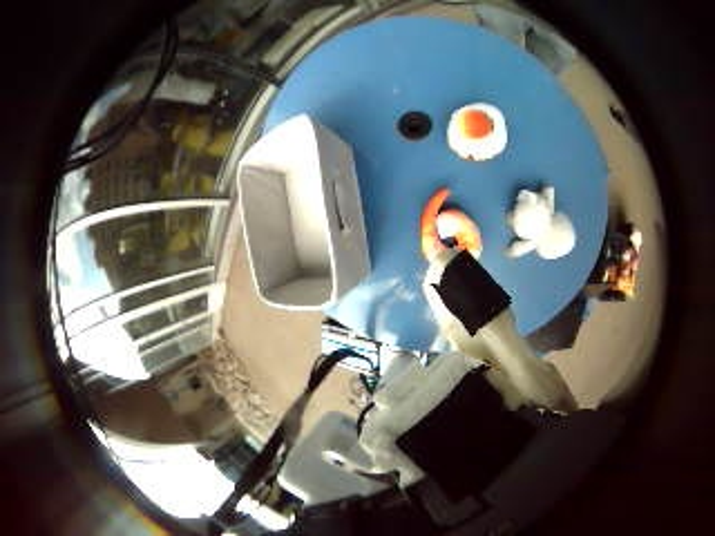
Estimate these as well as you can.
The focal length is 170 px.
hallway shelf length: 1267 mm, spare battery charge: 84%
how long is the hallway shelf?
The hallway shelf is 1267 mm long.
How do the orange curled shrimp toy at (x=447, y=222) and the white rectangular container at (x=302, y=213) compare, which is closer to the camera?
The orange curled shrimp toy.
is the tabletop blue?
Yes, it's blue.
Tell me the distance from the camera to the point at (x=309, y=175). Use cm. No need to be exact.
41 cm.
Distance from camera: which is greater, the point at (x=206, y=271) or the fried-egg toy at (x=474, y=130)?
The point at (x=206, y=271).
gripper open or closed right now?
It's hard to tell from this view, since the gap between the fingers isn't clearly visible.
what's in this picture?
A fisheye view of a round blue table holding a white bin, a fried-egg-like toy, a curled orange item, a lumpy white toy and a small dark disc, with a robot gripper reaching in from below.
